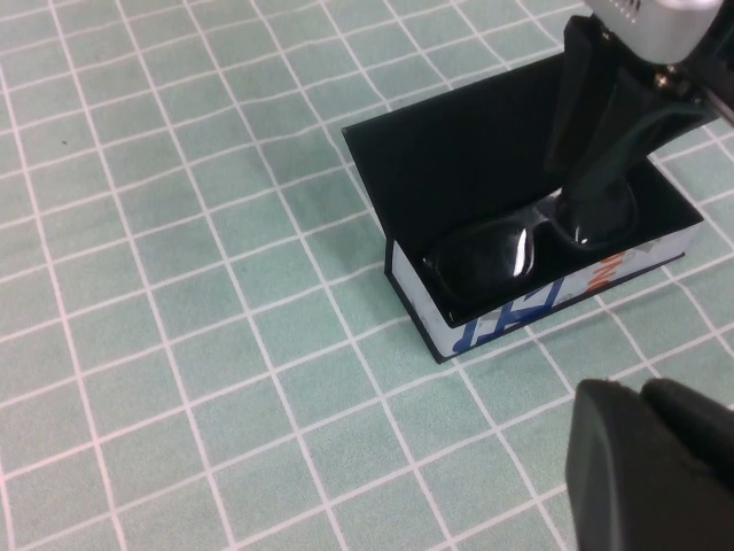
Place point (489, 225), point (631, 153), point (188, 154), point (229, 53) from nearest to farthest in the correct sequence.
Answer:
point (631, 153) → point (489, 225) → point (188, 154) → point (229, 53)

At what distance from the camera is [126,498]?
34.1 cm

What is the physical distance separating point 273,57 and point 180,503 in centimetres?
31.8

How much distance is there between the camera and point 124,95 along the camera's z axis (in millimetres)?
482

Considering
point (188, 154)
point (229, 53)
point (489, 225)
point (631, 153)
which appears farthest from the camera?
point (229, 53)

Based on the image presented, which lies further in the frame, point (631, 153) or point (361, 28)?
point (361, 28)

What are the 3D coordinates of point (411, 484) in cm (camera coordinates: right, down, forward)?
(2.4, 9.6, 34.6)

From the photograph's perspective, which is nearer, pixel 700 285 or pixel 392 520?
pixel 392 520

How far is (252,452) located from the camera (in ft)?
1.16

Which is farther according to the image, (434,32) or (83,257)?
(434,32)

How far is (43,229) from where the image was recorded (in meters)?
0.42

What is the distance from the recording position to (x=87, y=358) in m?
0.38

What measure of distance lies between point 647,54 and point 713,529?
7.25 inches

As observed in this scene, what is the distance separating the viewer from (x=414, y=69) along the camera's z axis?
501 millimetres

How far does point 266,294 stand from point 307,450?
3.80 inches

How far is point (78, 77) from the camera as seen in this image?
49.1 centimetres

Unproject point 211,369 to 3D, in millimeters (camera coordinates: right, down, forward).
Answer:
(-82, 42, 377)

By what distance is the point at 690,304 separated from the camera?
402 millimetres

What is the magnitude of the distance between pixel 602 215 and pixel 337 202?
0.516 feet

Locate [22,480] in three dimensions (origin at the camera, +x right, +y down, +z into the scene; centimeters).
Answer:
(-16.7, 9.3, 34.5)

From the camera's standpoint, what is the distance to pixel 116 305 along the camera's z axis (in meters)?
0.40

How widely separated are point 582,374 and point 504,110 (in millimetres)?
155

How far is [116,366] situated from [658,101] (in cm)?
29.3
